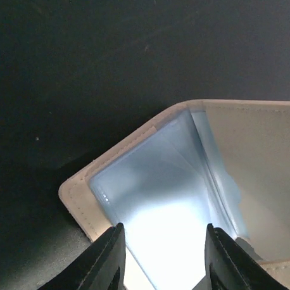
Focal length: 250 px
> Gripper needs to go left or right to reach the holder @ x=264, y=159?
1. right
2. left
1.
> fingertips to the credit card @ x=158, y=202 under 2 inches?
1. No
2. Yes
2.
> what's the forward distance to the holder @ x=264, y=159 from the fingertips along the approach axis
1.4 centimetres.
